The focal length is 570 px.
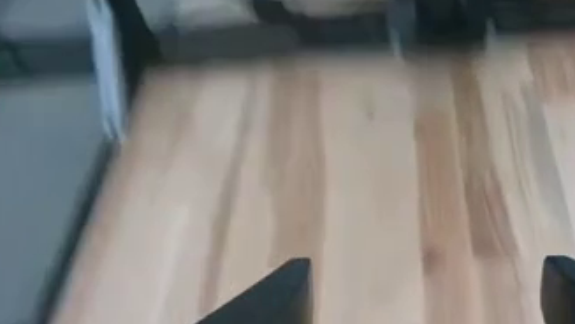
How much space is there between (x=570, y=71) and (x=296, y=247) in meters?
0.349

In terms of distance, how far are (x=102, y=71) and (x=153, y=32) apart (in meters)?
0.100

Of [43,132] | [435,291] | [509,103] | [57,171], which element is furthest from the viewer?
[43,132]

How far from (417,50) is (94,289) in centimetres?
42.3

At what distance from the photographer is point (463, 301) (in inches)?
17.39

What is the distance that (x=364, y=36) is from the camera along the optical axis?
67.1cm

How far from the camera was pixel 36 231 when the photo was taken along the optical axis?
61.0 centimetres

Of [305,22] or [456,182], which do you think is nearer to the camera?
[456,182]

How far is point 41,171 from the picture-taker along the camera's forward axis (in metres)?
0.668

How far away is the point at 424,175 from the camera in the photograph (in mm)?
536

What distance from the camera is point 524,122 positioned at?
0.549 m

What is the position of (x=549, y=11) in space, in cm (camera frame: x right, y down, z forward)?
(30.4, -17.6, 63.2)

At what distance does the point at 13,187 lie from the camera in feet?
2.213

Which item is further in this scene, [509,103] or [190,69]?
[190,69]

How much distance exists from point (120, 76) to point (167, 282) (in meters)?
0.274

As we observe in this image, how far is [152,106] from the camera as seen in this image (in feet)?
2.288

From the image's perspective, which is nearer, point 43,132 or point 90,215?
point 90,215

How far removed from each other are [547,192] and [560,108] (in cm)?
11.2

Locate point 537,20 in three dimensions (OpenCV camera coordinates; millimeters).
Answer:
(288, -164, 630)

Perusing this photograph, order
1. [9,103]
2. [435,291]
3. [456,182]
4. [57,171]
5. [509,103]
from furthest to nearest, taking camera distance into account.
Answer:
[9,103] > [57,171] > [509,103] > [456,182] > [435,291]

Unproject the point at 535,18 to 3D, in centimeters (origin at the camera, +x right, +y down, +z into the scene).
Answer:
(28.7, -16.6, 63.1)

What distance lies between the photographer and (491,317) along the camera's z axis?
427mm

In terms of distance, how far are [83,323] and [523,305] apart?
0.371 meters
